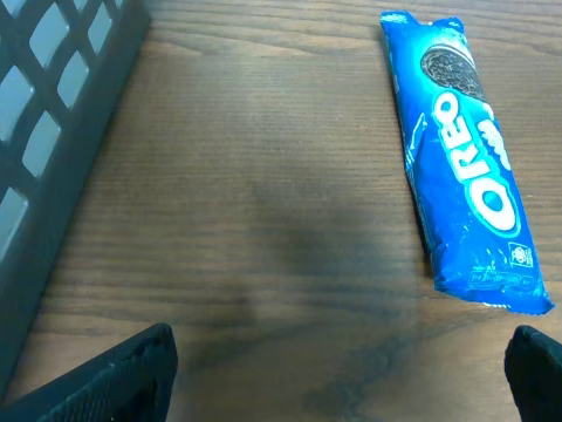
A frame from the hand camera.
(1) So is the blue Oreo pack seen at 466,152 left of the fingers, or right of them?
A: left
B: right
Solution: B
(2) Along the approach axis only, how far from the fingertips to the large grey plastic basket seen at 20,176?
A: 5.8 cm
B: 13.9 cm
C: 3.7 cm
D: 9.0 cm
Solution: A
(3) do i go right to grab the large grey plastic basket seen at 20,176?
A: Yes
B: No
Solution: B
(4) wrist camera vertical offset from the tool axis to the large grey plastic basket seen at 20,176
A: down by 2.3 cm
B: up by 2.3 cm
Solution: B
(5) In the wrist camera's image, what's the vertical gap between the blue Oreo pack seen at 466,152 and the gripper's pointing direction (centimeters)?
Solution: Up by 1.3 cm.
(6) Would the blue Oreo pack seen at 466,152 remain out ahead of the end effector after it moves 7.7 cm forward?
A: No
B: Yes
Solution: B
